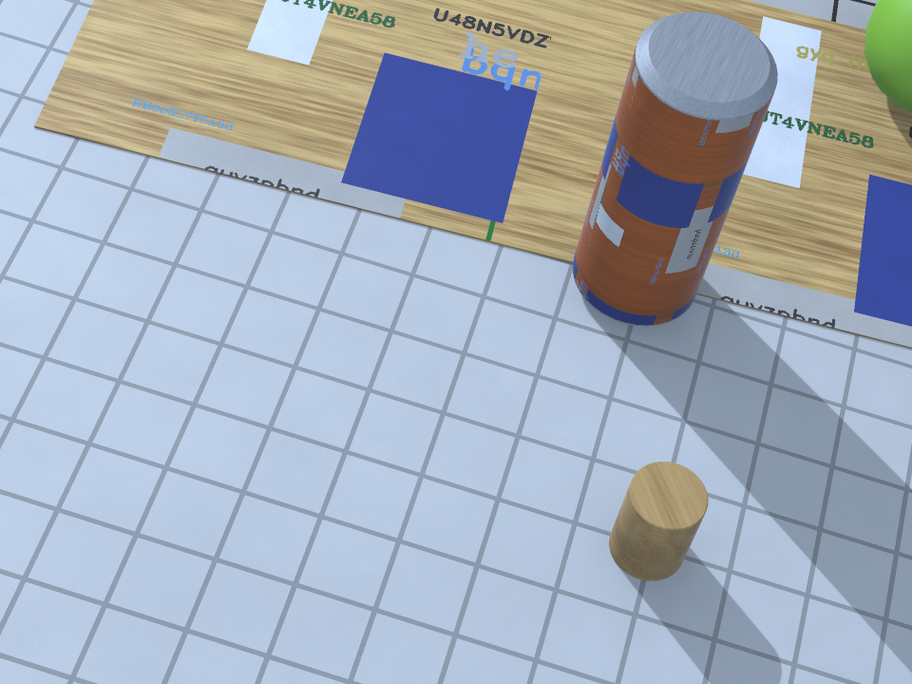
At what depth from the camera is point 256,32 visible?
870mm

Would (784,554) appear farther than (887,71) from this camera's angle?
No

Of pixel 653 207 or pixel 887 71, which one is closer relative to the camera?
pixel 653 207

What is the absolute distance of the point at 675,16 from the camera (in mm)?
717

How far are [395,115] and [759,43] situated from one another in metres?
0.194

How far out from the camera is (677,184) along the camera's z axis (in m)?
0.725

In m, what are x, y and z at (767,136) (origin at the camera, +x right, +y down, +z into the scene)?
(0.139, -0.092, 0.874)

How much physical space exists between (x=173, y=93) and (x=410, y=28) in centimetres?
11.5

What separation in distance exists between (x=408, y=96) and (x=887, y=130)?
0.219 m

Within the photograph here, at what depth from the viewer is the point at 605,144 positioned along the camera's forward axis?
0.858m

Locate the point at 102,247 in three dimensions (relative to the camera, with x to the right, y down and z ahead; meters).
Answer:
(-0.143, -0.038, 0.789)

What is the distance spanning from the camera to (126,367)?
757mm

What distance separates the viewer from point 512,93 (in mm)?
869

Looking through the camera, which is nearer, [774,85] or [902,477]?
[774,85]

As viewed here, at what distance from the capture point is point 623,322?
79.5 centimetres

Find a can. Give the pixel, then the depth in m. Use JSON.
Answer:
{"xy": [672, 165], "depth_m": 0.718}

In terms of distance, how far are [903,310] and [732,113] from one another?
172 mm

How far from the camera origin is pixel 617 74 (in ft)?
2.902
